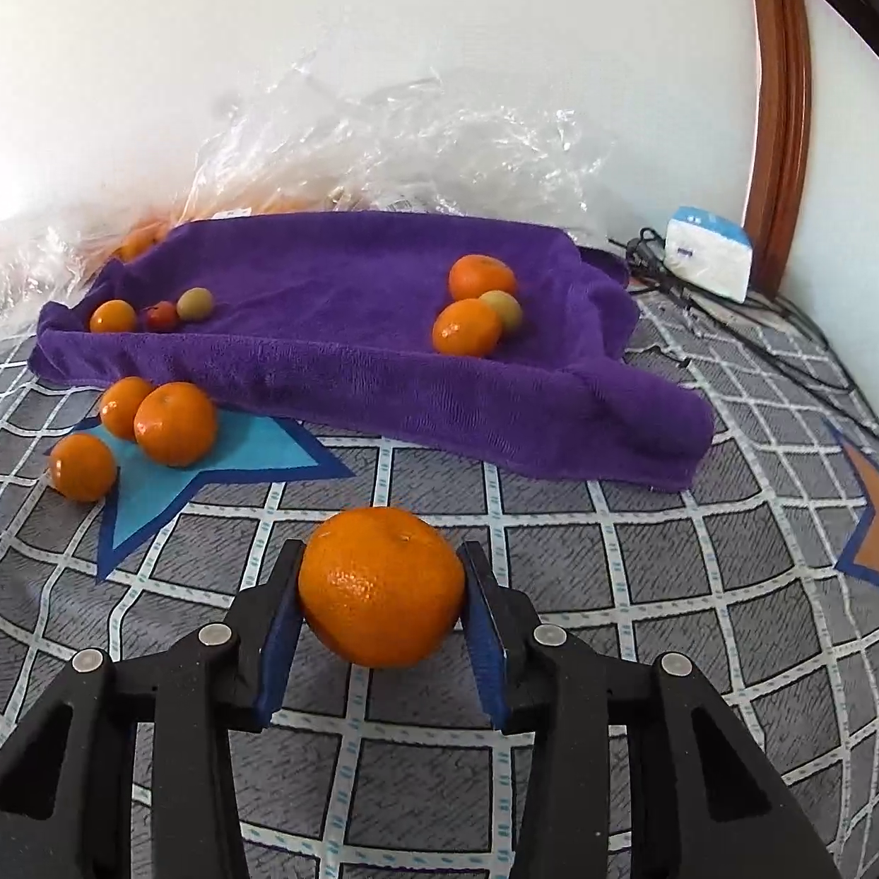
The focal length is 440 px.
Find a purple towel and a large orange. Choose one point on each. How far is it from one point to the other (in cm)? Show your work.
Purple towel: at (346, 357), depth ≈ 17.2 cm
Large orange: at (381, 586), depth ≈ 8.9 cm
Offset across the image ≈ 6.6 cm
Depth offset = 17.2 − 8.9 = 8.3 cm
Straight-line distance = √(offset across the image² + depth offset²) = √(6.6² + 8.3²) = 10.6 cm
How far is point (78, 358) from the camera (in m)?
0.217
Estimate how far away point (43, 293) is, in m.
0.316
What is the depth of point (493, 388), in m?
0.158
